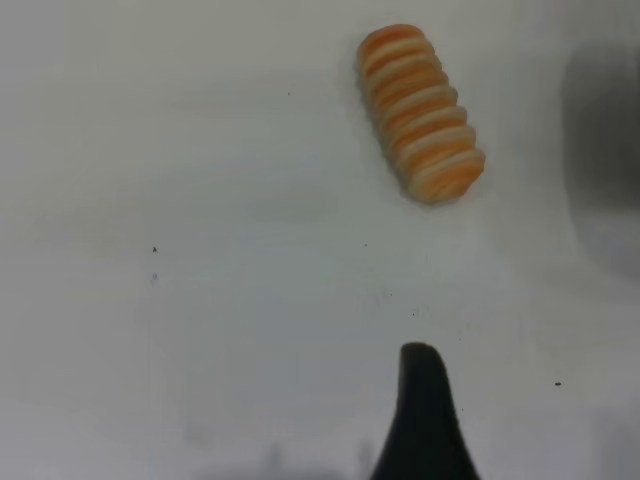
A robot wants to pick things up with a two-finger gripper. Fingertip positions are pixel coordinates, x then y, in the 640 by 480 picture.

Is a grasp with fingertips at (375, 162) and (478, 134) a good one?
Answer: Yes

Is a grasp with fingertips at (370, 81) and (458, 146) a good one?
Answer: No

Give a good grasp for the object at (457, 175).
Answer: [[358, 122], [467, 107]]

